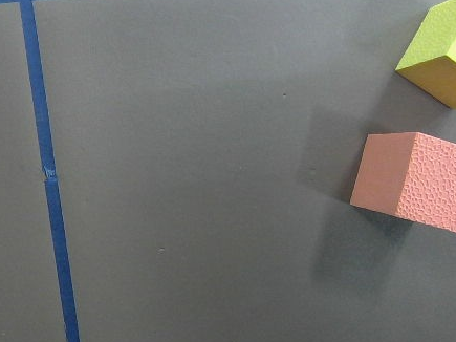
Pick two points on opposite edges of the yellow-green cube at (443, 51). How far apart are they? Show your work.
Actual size ≈ 7.8 cm
Opposite edges: (443, 2), (443, 103)
Apparent size = 103 − 2 = 101 px
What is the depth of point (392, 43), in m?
0.391
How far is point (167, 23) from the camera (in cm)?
36.9
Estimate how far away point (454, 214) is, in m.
0.338
